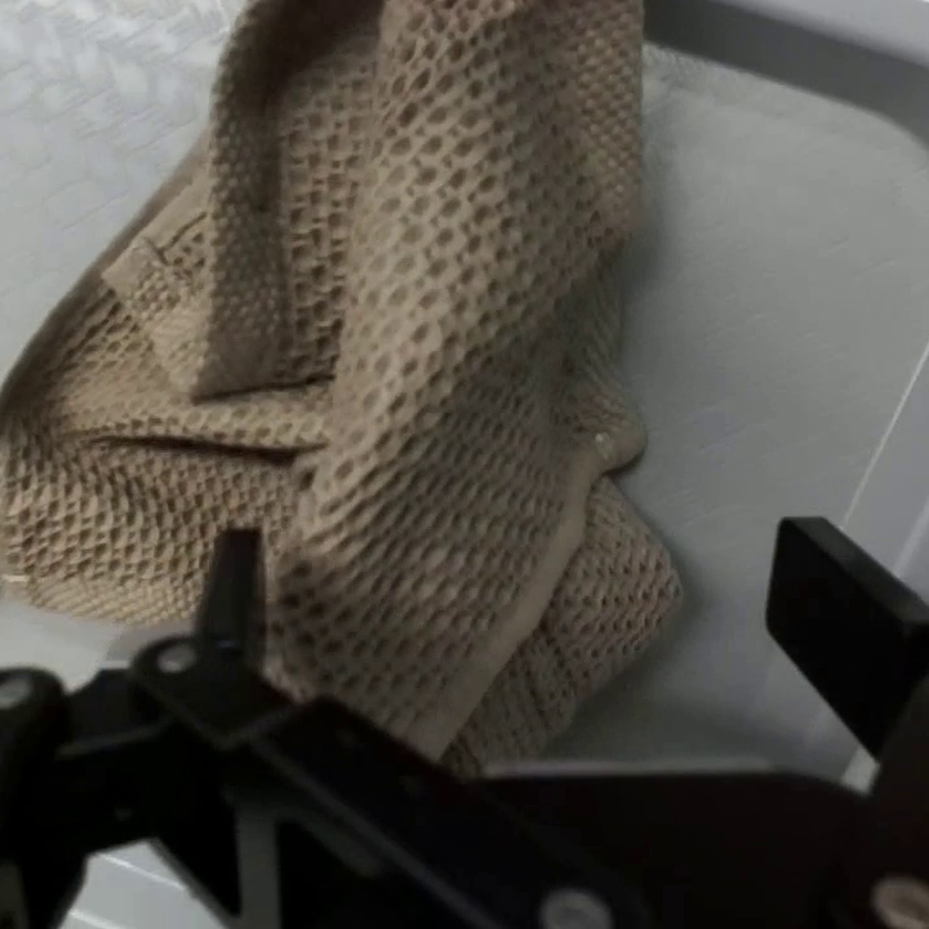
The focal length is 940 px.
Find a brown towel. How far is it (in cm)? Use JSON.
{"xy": [462, 374], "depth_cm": 17.2}
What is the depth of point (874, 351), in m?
0.228
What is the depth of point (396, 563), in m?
0.181
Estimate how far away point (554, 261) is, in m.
0.179
